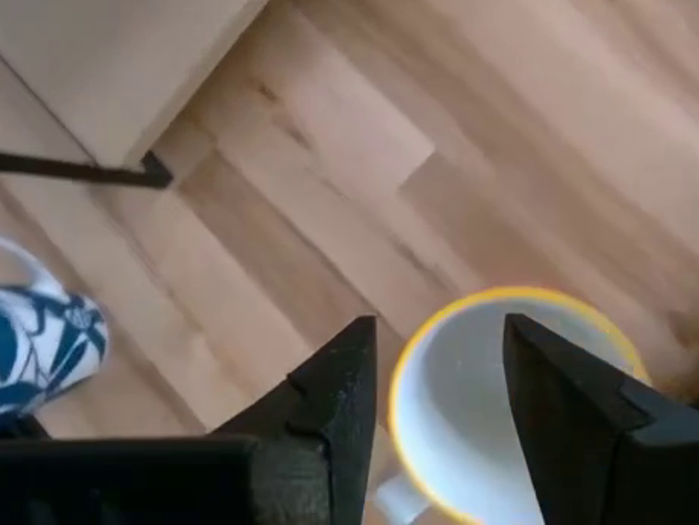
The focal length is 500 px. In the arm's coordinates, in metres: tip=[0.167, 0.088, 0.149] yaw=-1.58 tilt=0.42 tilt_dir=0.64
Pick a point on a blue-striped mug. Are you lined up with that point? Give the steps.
Blue-striped mug: pixel (3, 344)
Going straight down, the gripper lands at: (495, 278)
Gap right in the picture ≈ -0.236 m
Gap up in the picture ≈ -0.033 m
Picture right, in the arm's axes = (cos(yaw), sin(yaw)) = (cos(-1.58), sin(-1.58)) = (-0.009, -1.000)
Picture up, in the arm's axes = (-sin(yaw), cos(yaw)) = (1.000, -0.009)
Move = gap right × picture right + gap up × picture up = -0.236 × (-0.009, -1.000) + (-0.033) × (1.000, -0.009) = (-0.031, 0.236) m
Goal = tip + move = (0.167, 0.088) + (-0.031, 0.236) = (0.136, 0.324) m
Distance to move = √((-0.031)² + 0.236²) = 0.238 m
Lined up (within 0.02 m)? 0.238 ≥ 0.02, so no
